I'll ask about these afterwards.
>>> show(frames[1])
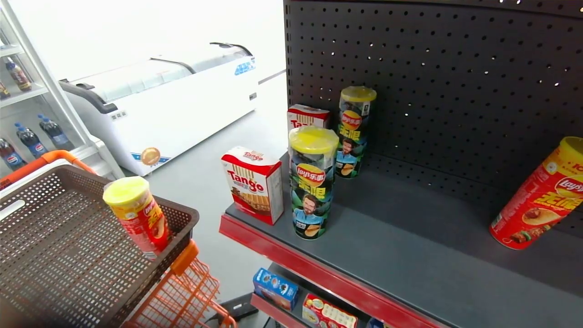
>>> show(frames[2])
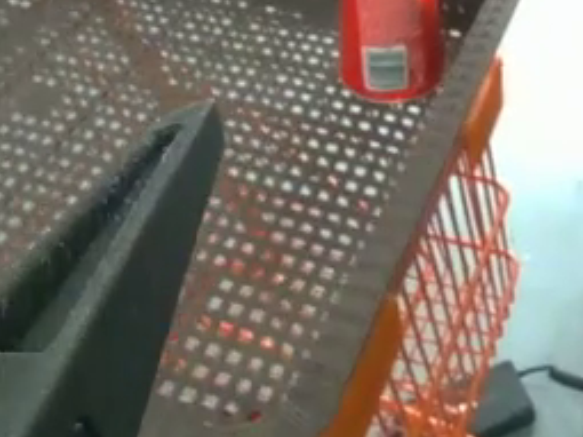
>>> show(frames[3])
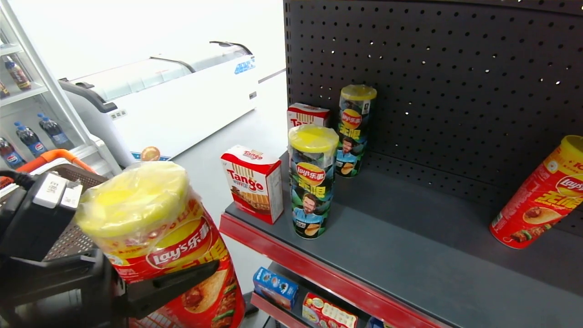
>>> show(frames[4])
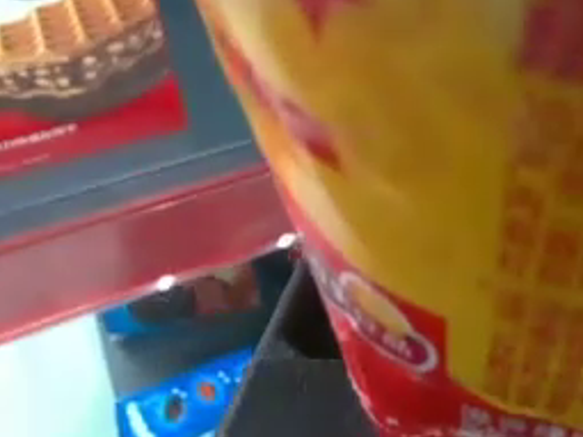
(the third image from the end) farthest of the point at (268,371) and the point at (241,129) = point at (241,129)
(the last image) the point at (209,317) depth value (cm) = 69
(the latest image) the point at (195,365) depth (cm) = 66
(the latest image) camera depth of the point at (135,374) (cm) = 67
